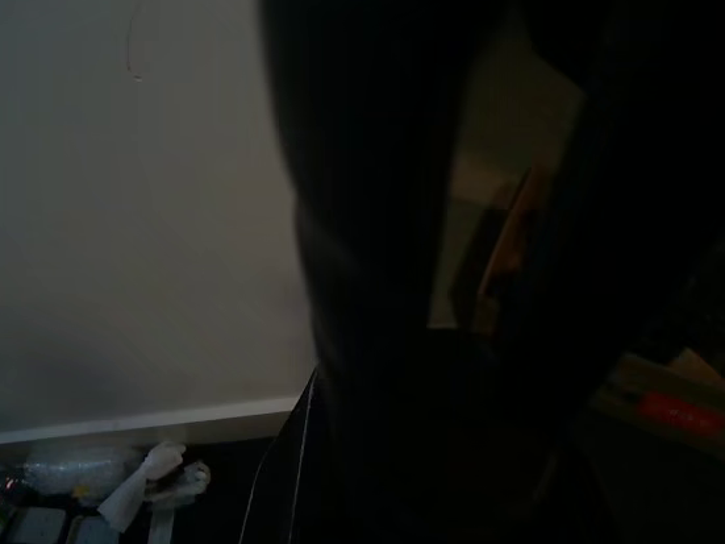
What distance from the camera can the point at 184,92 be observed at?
0.333 m

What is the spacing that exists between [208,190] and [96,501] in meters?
0.517

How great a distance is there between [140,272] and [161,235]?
5.4 centimetres

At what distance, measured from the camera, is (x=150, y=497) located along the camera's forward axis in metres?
0.691

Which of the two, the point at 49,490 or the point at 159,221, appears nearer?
the point at 159,221

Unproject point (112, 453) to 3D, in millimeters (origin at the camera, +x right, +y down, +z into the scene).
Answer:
(-335, 243, 704)

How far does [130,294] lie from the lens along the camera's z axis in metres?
0.483

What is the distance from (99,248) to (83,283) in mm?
53

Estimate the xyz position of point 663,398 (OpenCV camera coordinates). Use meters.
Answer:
(0.375, 0.157, 0.654)

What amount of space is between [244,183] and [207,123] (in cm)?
5.8

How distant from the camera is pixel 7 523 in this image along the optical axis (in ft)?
2.261

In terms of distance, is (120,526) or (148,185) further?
(120,526)

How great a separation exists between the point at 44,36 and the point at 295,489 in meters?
0.330

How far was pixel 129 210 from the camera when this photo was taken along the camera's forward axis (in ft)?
1.331

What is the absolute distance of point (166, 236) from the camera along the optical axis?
0.431 meters

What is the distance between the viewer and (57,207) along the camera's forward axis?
1.299 feet

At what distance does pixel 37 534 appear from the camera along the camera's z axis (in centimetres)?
68.2

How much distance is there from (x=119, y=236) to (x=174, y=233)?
0.143 ft

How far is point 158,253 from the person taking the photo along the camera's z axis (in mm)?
446

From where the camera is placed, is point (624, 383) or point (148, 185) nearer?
point (148, 185)

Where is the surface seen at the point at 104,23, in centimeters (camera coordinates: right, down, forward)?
(-14.5, -14.0, 29.4)
